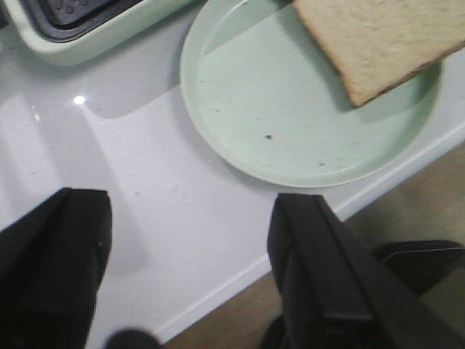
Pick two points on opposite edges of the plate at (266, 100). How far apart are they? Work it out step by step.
Real size ≈ 17.9 cm
Edge pixels: (194, 21), (397, 154)
Apparent size = √((397 − 194)² + (154 − 21)²) = 243 px
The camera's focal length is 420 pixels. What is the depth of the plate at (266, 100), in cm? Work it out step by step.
Distance from the camera = focal length × real size / apparent size = 420 × 17.9 / 243 = 30.9 cm
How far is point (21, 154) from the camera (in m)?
0.34
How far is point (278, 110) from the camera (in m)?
0.32
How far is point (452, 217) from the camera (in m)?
1.04
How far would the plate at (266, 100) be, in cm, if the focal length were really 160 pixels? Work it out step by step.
Distance from the camera = focal length × real size / apparent size = 160 × 17.9 / 243 = 11.8 cm
